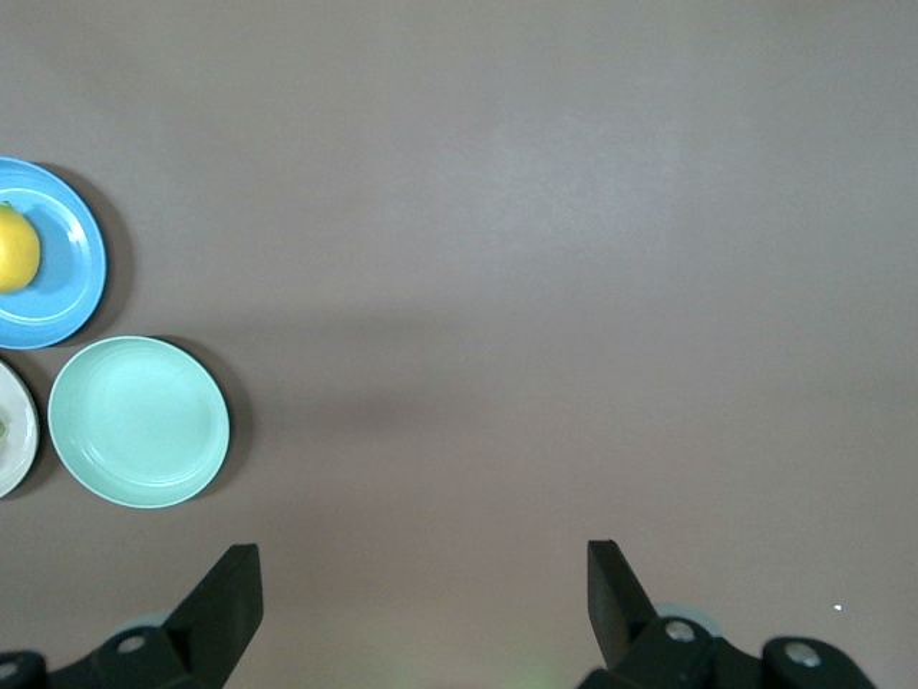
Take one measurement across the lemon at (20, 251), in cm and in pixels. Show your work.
True size ≈ 7.6 cm
Edge pixels: (20, 214), (20, 289)
Size in pixels = 289 − 214 = 75 px
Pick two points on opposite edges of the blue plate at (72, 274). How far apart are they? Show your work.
True size ≈ 18.2 cm
Edge pixels: (53, 174), (53, 345)
Size in pixels = 345 − 174 = 171 px
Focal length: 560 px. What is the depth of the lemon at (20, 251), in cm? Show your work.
Depth = focal length × true size ÷ size in pixels = 560 × 7.6 ÷ 75 = 56.7 cm
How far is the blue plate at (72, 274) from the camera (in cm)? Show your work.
Depth = focal length × true size ÷ size in pixels = 560 × 18.2 ÷ 171 = 59.6 cm
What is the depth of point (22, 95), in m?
0.573
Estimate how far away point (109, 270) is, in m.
0.606
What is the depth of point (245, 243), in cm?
60.0
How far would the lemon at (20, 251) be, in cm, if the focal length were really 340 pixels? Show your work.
Depth = focal length × true size ÷ size in pixels = 340 × 7.6 ÷ 75 = 34.5 cm
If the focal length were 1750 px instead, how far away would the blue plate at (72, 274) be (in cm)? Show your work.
Depth = focal length × true size ÷ size in pixels = 1750 × 18.2 ÷ 171 = 186.3 cm
